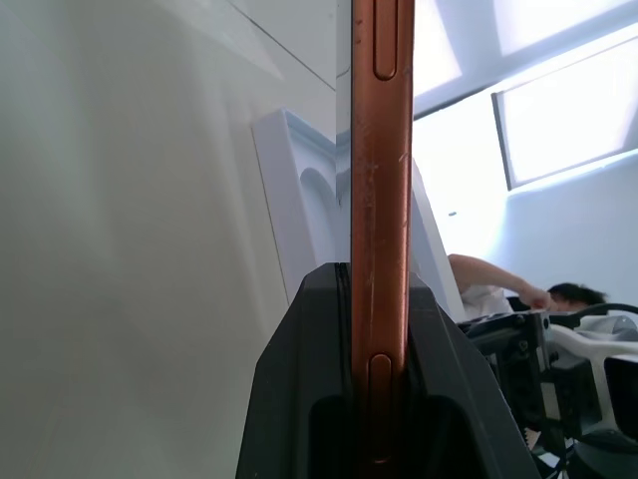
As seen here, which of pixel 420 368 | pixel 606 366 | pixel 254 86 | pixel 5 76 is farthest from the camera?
pixel 254 86

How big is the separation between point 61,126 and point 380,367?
13.1cm

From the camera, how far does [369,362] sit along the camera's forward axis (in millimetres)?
62

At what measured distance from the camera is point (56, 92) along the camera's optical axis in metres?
0.132

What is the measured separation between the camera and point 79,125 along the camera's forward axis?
0.444 feet

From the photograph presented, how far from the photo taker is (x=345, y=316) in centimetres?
7.2

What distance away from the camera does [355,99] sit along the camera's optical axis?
62 mm

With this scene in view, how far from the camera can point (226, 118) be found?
8.75 inches

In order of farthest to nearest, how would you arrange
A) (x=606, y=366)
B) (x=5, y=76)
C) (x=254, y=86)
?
(x=254, y=86) > (x=606, y=366) > (x=5, y=76)

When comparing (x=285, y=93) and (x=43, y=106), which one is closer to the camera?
(x=43, y=106)

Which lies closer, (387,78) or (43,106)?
(387,78)

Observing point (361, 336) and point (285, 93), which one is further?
point (285, 93)

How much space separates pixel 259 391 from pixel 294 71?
32.9cm

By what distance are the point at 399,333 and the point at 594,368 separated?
0.647 feet

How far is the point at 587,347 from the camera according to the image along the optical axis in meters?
0.207

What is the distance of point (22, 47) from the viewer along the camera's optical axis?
0.413 feet

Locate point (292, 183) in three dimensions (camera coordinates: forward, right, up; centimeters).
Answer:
(24.1, -1.7, 3.6)

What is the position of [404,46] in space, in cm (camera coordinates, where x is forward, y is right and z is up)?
(6.1, 1.3, 3.1)

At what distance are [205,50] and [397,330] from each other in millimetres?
218

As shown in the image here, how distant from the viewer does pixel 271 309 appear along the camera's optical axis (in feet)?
0.672

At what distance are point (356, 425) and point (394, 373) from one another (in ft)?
0.033

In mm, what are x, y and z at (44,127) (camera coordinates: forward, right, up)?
(124, -88, 37)

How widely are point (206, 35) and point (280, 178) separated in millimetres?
94
